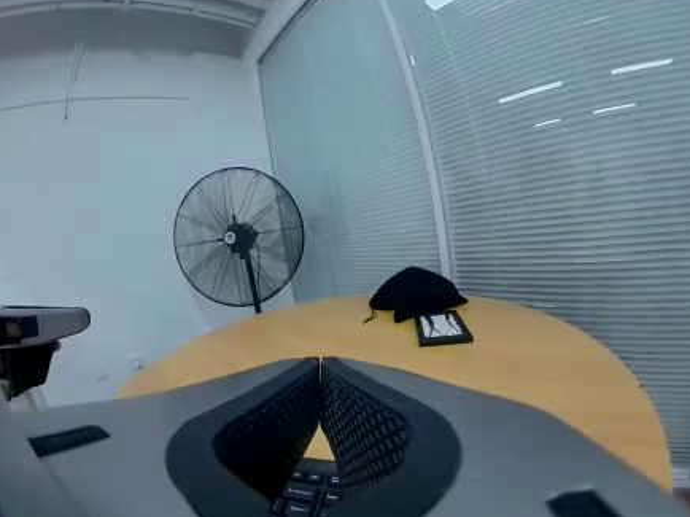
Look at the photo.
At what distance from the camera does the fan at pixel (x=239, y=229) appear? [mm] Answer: About 1268 mm.
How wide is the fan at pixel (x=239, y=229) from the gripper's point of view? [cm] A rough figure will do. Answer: About 72 cm.
